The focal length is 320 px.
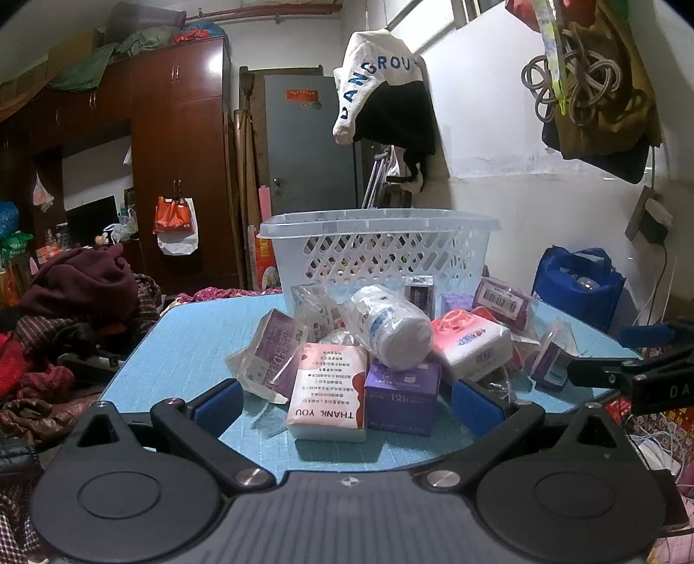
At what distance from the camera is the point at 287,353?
0.24 m

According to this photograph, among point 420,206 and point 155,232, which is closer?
point 420,206

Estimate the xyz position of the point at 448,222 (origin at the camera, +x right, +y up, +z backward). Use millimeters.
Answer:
(110, 93, -330)

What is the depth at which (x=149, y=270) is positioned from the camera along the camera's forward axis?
7.297 ft

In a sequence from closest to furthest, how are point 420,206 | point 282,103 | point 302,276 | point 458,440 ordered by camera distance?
point 458,440 < point 302,276 < point 420,206 < point 282,103

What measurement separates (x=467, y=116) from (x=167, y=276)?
2319 mm

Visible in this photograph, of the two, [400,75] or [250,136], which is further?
[250,136]

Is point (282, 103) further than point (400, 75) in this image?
Yes

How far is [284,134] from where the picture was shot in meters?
2.45

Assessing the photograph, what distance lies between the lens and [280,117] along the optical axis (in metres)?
2.39

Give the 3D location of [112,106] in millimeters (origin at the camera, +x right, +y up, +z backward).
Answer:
(-1877, 1615, -1687)

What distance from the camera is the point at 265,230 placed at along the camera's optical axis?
32.7 cm

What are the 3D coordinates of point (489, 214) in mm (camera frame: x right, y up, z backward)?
(534, 351, -1093)

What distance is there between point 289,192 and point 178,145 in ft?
3.44

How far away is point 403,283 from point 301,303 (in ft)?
0.38

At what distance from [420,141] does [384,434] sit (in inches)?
55.60

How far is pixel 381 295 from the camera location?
24.2 centimetres

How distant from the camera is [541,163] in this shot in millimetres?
773

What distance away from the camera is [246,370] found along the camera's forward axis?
223 mm

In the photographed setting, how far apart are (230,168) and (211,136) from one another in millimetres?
371

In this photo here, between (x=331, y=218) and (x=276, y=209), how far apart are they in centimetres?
234.3

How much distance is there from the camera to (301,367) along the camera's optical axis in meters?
0.23

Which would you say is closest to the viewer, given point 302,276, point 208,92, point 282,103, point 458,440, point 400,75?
point 458,440
